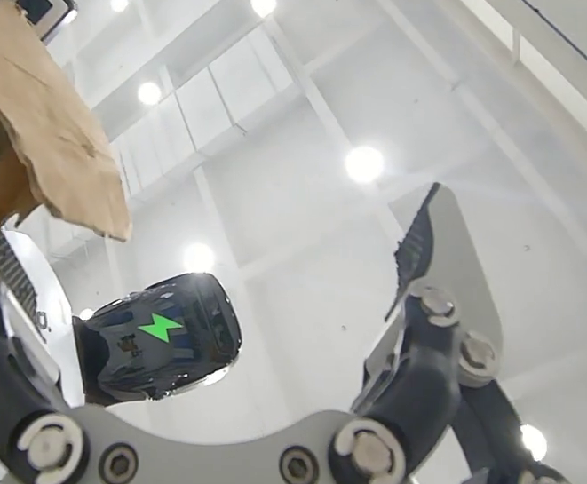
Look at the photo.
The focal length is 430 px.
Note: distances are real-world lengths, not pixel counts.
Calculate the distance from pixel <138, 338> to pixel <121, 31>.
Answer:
approx. 7.04 m
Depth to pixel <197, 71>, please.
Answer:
approx. 6.22 m
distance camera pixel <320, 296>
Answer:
approx. 5.17 m
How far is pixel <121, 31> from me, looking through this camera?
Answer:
approx. 6.13 m
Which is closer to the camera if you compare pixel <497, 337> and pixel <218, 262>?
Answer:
pixel <497, 337>
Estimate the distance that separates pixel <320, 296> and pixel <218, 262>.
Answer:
approx. 1.47 m
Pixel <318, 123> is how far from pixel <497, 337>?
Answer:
approx. 5.54 m
